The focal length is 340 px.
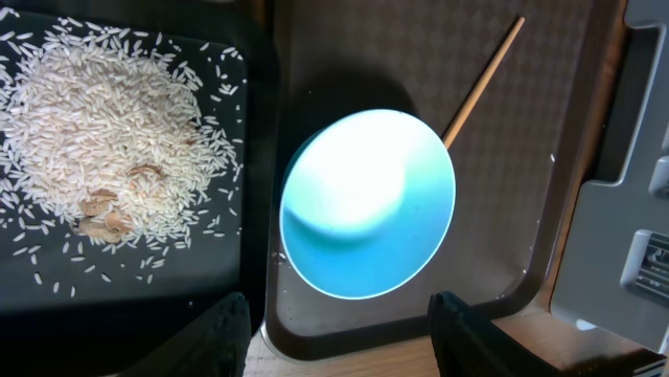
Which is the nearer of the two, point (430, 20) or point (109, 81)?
point (109, 81)

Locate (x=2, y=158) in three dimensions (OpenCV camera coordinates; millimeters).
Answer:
(-166, -15, 166)

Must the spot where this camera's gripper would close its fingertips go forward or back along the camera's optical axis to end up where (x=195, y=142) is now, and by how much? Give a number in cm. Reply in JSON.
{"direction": "forward", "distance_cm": 10.4}

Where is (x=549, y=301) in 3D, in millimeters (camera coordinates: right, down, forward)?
(250, 131, 396)

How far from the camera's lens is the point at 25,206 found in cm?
17.5

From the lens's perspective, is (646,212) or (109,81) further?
(646,212)

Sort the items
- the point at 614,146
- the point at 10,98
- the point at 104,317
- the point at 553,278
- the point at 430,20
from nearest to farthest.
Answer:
1. the point at 10,98
2. the point at 104,317
3. the point at 430,20
4. the point at 614,146
5. the point at 553,278

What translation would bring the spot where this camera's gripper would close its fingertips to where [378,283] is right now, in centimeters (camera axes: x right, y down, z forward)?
(3.0, 3.0, 13.8)

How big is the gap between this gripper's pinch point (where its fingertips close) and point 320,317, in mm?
188

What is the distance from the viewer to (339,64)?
223 mm

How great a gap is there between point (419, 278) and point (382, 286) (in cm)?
8.2

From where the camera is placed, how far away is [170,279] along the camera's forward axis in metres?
0.215

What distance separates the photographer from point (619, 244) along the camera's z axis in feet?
1.096

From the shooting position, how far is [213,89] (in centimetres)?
19.7

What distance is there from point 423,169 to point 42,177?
22.4 cm

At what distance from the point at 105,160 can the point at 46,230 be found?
0.163ft

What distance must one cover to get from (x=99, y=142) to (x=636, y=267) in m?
0.451

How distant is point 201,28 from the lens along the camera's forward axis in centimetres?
18.1

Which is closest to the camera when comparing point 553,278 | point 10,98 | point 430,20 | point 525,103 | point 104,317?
point 10,98

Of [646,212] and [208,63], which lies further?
[646,212]

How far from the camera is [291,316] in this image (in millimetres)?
259

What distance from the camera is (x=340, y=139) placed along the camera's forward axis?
9.01 inches

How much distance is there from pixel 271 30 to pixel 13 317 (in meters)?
0.216

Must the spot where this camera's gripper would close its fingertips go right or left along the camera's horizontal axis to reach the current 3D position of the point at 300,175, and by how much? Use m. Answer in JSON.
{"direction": "left", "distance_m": 0.024}

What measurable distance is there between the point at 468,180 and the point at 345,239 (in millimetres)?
124

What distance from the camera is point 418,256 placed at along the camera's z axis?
24.1cm

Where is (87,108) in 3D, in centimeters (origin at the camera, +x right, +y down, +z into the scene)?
(-12.9, -4.2, 17.4)
